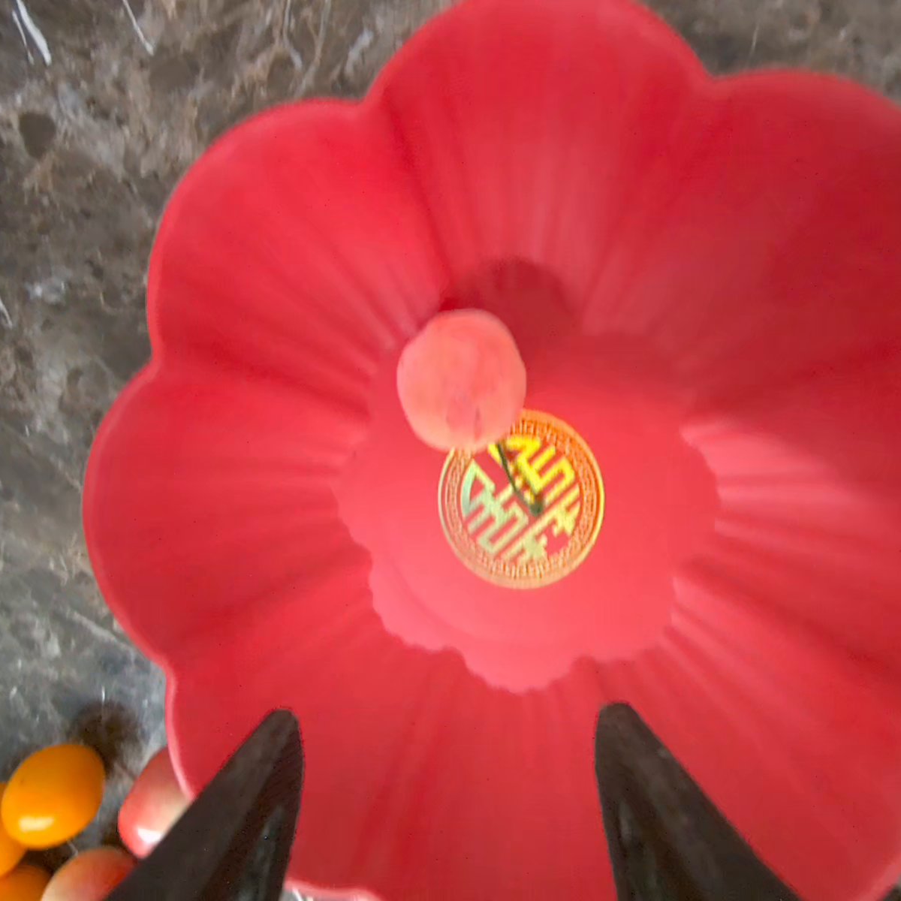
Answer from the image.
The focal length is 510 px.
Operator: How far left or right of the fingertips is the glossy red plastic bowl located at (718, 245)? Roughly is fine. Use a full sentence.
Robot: Taken left-right from the claw, the glossy red plastic bowl located at (718, 245) is located 8 centimetres to the right.
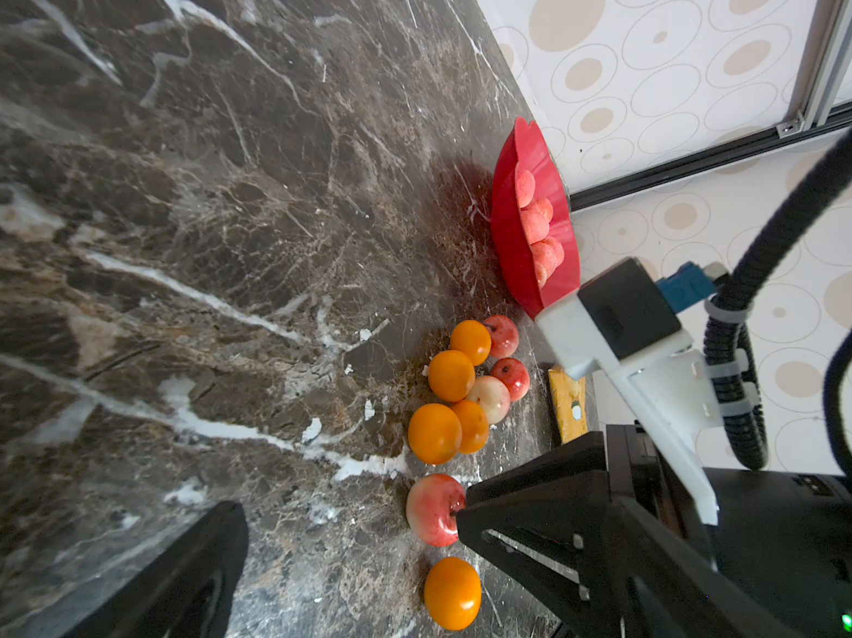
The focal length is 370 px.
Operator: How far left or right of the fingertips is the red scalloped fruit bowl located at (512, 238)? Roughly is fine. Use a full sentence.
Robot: Taken left-right from the claw, the red scalloped fruit bowl located at (512, 238) is located 9 centimetres to the right.
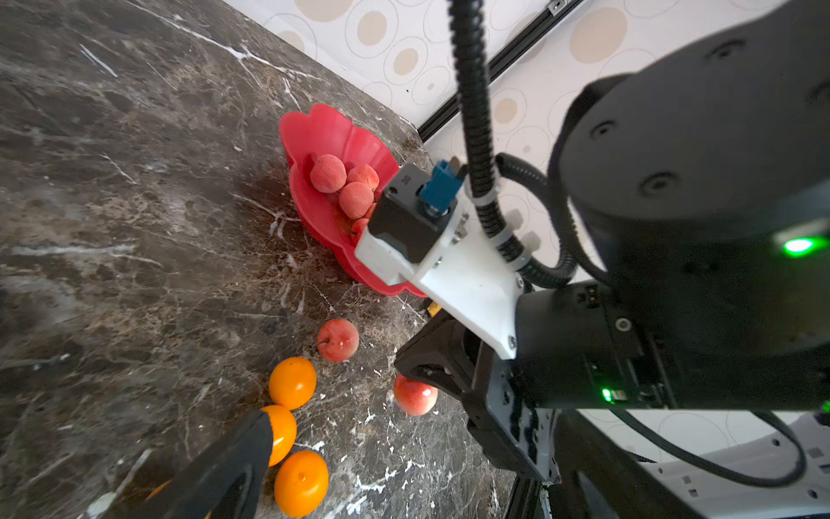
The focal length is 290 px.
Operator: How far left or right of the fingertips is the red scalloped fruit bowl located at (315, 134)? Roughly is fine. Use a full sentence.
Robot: Taken left-right from the claw, the red scalloped fruit bowl located at (315, 134) is located 11 centimetres to the left.
